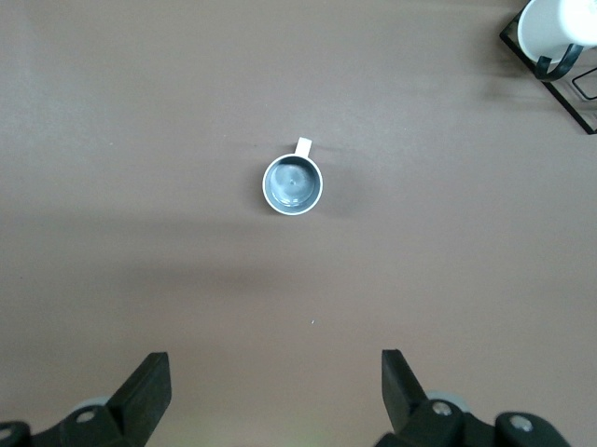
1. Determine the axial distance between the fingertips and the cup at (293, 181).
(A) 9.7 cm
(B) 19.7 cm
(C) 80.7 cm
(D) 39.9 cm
D
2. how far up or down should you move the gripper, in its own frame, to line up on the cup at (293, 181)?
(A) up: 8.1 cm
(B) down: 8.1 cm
A
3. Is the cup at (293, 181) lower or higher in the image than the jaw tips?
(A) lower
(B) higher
B
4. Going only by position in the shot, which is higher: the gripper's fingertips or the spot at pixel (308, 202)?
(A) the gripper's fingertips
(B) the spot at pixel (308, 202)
B
